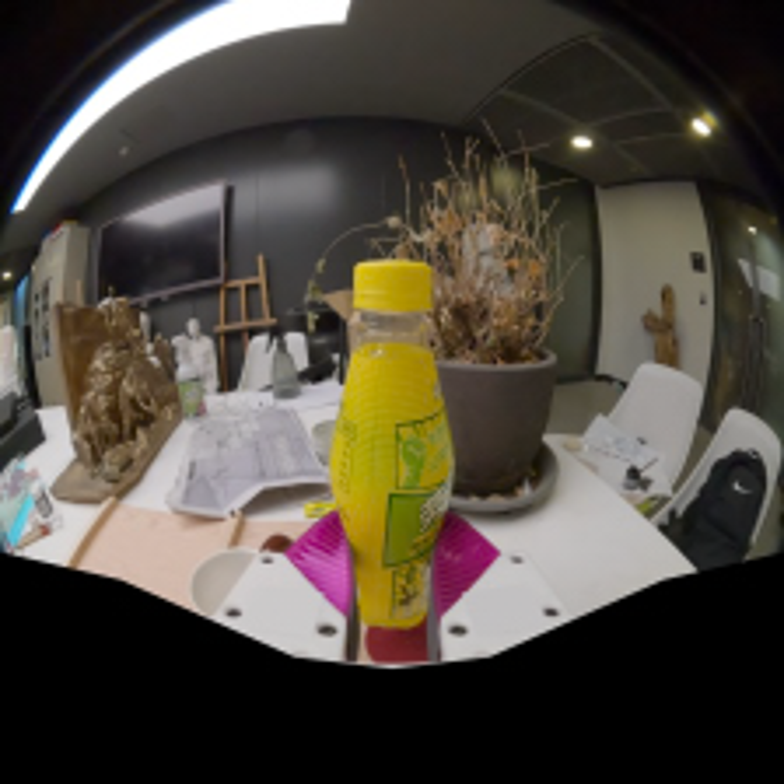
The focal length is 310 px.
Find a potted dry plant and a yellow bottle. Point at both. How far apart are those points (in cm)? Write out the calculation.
Potted dry plant: pixel (505, 404), depth ≈ 34.5 cm
Yellow bottle: pixel (390, 460), depth ≈ 10.0 cm
Gap across the image ≈ 13.4 cm
Depth gap = 34.5 − 10.0 = 24.5 cm
Straight-line distance = √(gap across the image² + depth gap²) = √(13.4² + 24.5²) = 27.9 cm
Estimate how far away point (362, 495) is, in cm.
10.5
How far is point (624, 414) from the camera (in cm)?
102.3
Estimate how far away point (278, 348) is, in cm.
81.1
